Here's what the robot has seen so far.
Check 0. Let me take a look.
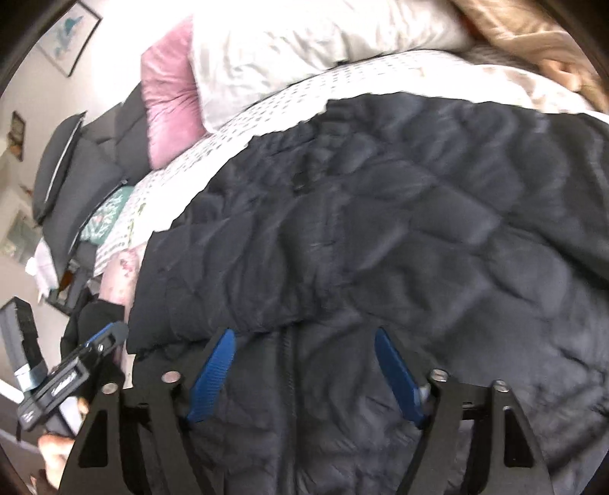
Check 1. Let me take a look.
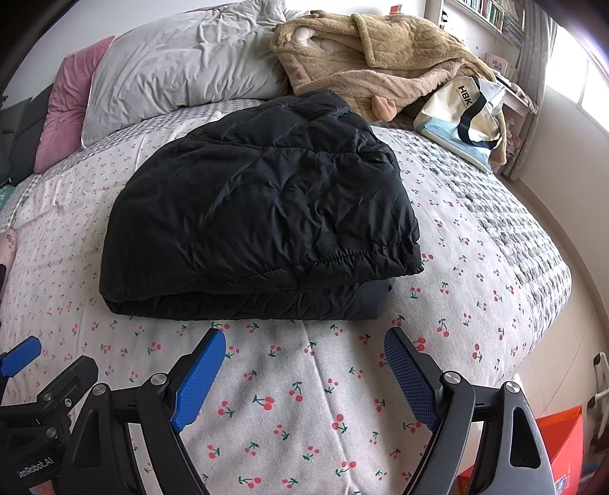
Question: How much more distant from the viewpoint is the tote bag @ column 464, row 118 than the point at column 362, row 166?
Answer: My estimate is 30.3 centimetres.

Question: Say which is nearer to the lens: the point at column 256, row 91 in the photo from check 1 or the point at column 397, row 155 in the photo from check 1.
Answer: The nearer one is the point at column 397, row 155 in the photo from check 1.

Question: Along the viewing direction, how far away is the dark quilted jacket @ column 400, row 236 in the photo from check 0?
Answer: It's roughly 16.7 centimetres from the lens.

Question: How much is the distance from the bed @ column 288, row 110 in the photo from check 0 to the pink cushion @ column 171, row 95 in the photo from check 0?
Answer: ~69.2 centimetres

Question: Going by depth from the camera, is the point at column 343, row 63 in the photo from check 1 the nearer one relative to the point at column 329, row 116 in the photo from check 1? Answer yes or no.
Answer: No.

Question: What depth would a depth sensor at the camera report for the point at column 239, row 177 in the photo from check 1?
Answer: Somewhere near 19.0 centimetres.

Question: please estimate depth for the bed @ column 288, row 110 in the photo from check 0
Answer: Approximately 35.3 centimetres.

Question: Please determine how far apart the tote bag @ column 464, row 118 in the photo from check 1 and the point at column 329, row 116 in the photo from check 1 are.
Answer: Around 60.2 centimetres.

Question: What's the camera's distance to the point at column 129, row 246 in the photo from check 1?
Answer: Looks like 18.5 centimetres.

